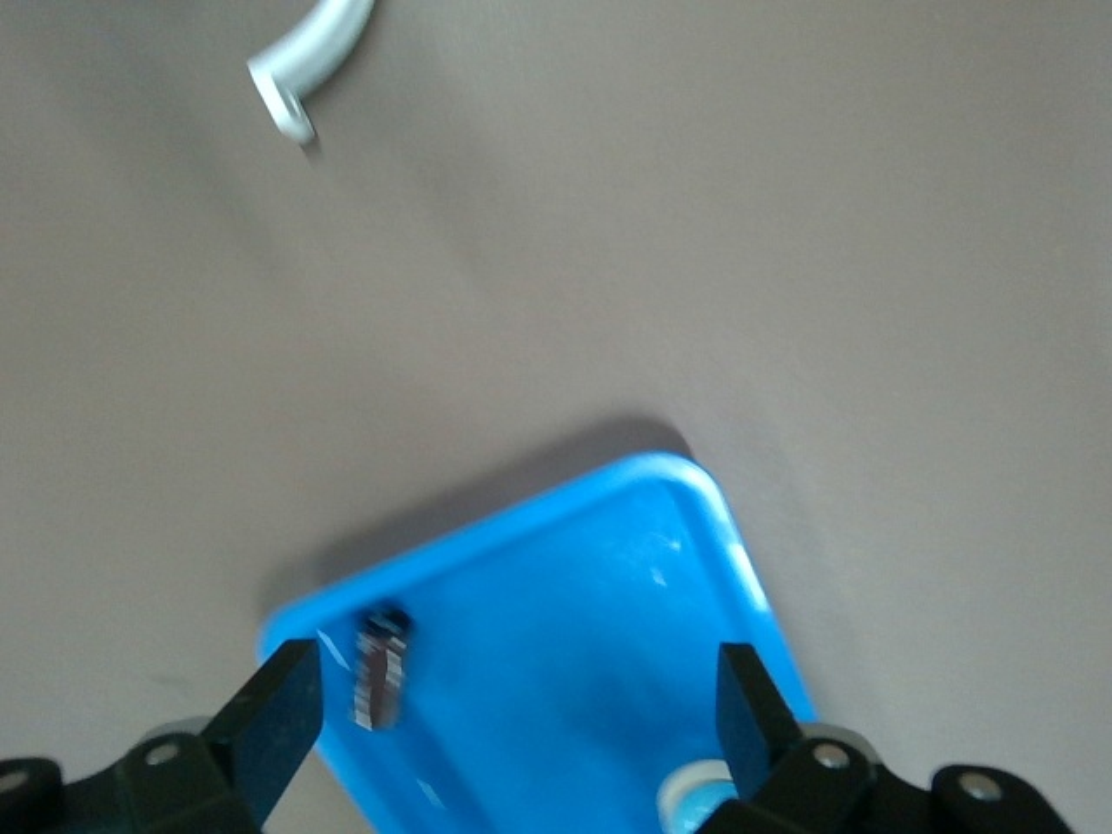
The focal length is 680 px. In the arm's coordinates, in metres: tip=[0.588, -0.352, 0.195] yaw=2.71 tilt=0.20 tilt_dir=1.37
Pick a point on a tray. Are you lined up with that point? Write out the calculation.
Tray: pixel (591, 575)
Spot straight below the gripper: (524, 436)
Offset right in the picture: about 0.035 m
Offset up in the picture: about -0.082 m
Picture right, in the arm's axes = (cos(yaw), sin(yaw)) = (cos(2.71), sin(2.71)) = (-0.908, 0.418)
Picture up, in the arm's axes = (-sin(yaw), cos(yaw)) = (-0.418, -0.908)
Move = offset right * picture right + offset up * picture up = 0.035 * (-0.908, 0.418) + (-0.082) * (-0.418, -0.908) = (0.002, 0.089) m
Goal = tip + move = (0.588, -0.352) + (0.002, 0.089) = (0.590, -0.263) m
Distance to move = sqrt(0.002^2 + 0.089^2) = 0.089 m
Lined up (within 0.02 m)? 0.089 >= 0.02, so no
